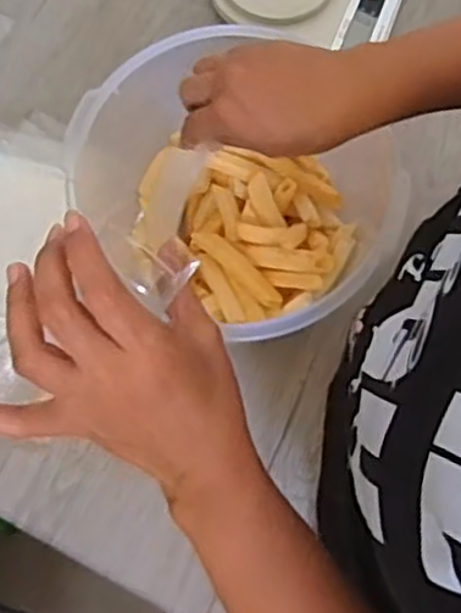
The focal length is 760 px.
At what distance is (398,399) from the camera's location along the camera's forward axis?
298 mm

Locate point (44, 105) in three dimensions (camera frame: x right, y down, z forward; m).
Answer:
(-0.169, -0.182, 0.676)

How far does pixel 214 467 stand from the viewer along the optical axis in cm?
40.8

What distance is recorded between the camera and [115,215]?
0.672m

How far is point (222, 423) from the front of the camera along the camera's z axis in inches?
16.22

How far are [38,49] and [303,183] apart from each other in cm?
28.4

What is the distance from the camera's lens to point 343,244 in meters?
0.561

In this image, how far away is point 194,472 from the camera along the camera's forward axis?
0.408 meters

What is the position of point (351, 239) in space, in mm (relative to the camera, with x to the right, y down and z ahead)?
(90, -50, 561)

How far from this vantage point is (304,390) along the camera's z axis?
25.67 inches

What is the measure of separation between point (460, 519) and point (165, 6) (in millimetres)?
594

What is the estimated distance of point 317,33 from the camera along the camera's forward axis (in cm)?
68.3

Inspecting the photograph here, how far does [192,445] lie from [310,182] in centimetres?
28.0

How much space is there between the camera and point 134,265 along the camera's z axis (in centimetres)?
66.8

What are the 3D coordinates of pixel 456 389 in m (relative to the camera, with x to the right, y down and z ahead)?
(0.079, 0.027, 0.272)
